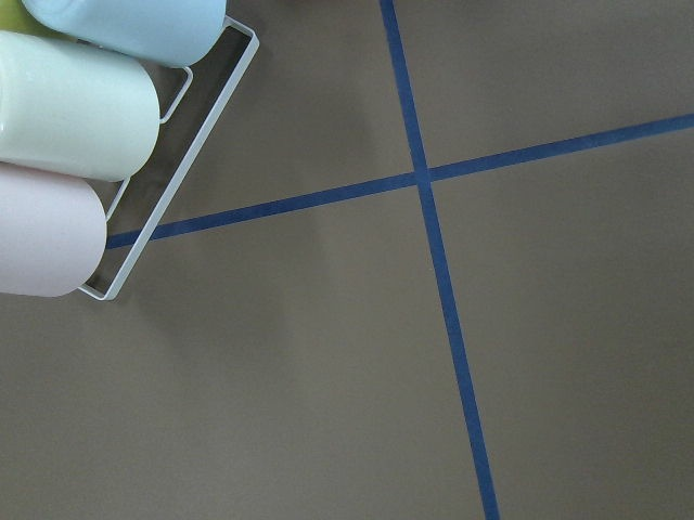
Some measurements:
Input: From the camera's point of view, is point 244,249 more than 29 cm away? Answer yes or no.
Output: Yes
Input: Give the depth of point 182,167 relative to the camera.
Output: ~37.7 cm
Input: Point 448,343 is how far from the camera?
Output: ~36.4 cm
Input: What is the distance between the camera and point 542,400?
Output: ~35.9 cm
